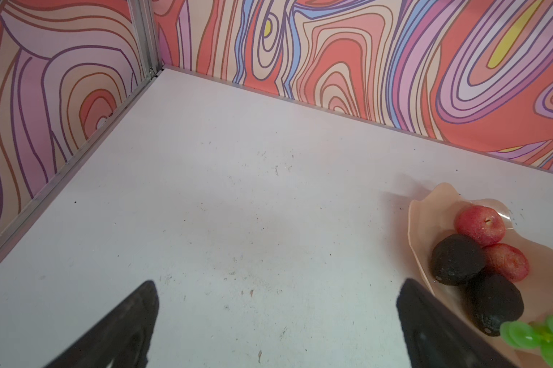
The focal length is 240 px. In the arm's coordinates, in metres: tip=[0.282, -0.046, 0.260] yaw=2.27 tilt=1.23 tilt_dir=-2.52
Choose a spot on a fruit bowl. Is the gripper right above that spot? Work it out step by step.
Fruit bowl: pixel (434, 211)
Going straight down, the gripper lands at: (226, 365)
Gap right in the picture ≈ 0.330 m
Gap up in the picture ≈ 0.193 m
Picture right, in the arm's axes = (cos(yaw), sin(yaw)) = (cos(2.27), sin(2.27)) = (-0.644, 0.765)
Picture up, in the arm's axes = (-sin(yaw), cos(yaw)) = (-0.765, -0.644)
Move = gap right × picture right + gap up × picture up = 0.330 × (-0.644, 0.765) + 0.193 × (-0.765, -0.644) = (-0.360, 0.128) m
Goal = tip + move = (0.282, -0.046) + (-0.360, 0.128) = (-0.078, 0.082) m
Distance to move = √((-0.360)² + 0.128²) = 0.382 m
Lined up (within 0.02 m)? 0.382 ≥ 0.02, so no
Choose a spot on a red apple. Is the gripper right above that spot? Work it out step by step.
Red apple: pixel (478, 222)
Going straight down, the gripper lands at: (226, 365)
Gap right in the picture ≈ 0.367 m
Gap up in the picture ≈ 0.160 m
Picture right, in the arm's axes = (cos(yaw), sin(yaw)) = (cos(2.27), sin(2.27)) = (-0.644, 0.765)
Picture up, in the arm's axes = (-sin(yaw), cos(yaw)) = (-0.765, -0.644)
Move = gap right × picture right + gap up × picture up = 0.367 × (-0.644, 0.765) + 0.160 × (-0.765, -0.644) = (-0.359, 0.178) m
Goal = tip + move = (0.282, -0.046) + (-0.359, 0.178) = (-0.077, 0.132) m
Distance to move = √((-0.359)² + 0.178²) = 0.401 m
Lined up (within 0.02 m)? 0.401 ≥ 0.02, so no
